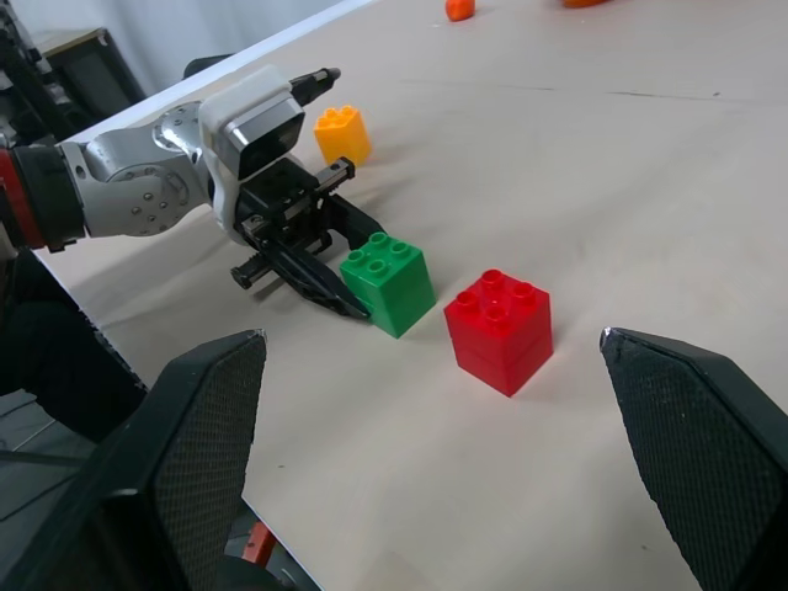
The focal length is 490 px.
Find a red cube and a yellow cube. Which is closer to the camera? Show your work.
Red cube: pixel (499, 319), depth ≈ 17.9 cm
Yellow cube: pixel (340, 134), depth ≈ 37.7 cm
Depths: 17.9 < 37.7
Closer to the camera: red cube
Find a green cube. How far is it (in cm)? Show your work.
Location: (387, 276)
Edge pixels: (365, 245), (420, 316)
Span in pixels = sqrt((420 - 365)^2 + (316 - 245)^2) = 90 px
Physical span ≈ 4.5 cm
Distance from the camera = focal length * physical span / span in pixels = 490 * 4.5 / 90 = 24.5 cm
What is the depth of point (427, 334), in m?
0.239
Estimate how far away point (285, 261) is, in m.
0.272
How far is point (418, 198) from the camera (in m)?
0.333
